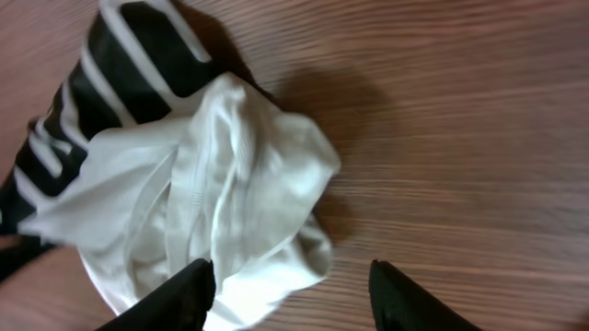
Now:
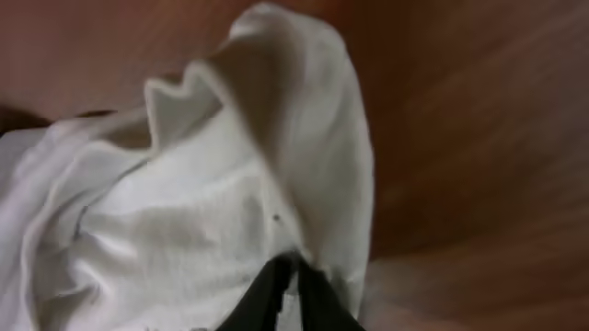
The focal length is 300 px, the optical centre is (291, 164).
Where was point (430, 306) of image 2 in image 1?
[389, 205]
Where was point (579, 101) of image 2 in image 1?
[507, 125]
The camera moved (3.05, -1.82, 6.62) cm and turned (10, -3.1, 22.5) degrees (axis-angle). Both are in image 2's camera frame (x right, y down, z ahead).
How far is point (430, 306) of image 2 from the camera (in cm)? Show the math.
In image 1: (389, 205)
Lens distortion: small
Corrected for the turn = (389, 205) rotated by (-10, 3.1, -22.5) degrees = (429, 213)
Disparity in y = 213 - 306 = -93 px
Pixels from centre = 213 - 164 = 49 px
Depth = (focal length · move down - pixels from centre · move ahead) / disparity = (300 · (-1.82) - 49 · 6.62) / (-93) = (-546 - 324.38) / (-93) = -870.38 / (-93) = 9.4 cm
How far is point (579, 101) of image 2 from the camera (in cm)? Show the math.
In image 1: (507, 125)
Lens distortion: small
Corrected for the turn = (507, 125) rotated by (-10, 3.1, -22.5) degrees = (503, 92)
Disparity in x = 503 - 579 = -76 px
Pixels from centre = 503 - 291 = 212 px
Depth = (focal length · move right - pixels from centre · move ahead) / disparity = (300 · 3.05 - 212 · 6.62) / (-76) = (915 - 1403.44) / (-76) = -488.44 / (-76) = 6.4 cm
